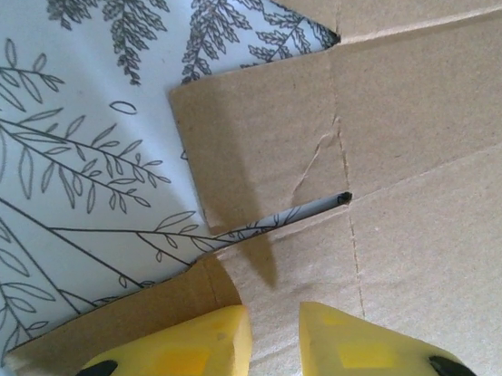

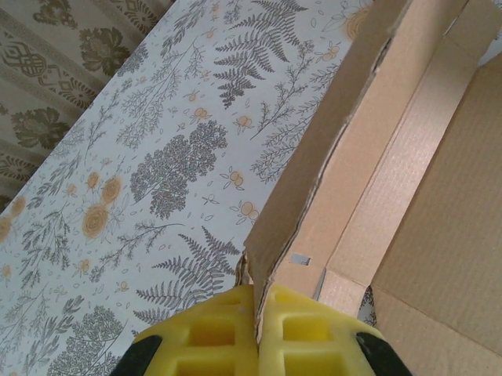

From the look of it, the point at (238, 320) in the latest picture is 7.0 cm from the camera.
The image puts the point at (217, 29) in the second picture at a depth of 37.7 cm.
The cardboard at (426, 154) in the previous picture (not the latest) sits 10.5 cm from the camera.
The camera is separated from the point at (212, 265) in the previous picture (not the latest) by 8.7 cm.
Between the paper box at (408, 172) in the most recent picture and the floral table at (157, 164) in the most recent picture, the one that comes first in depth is the paper box.
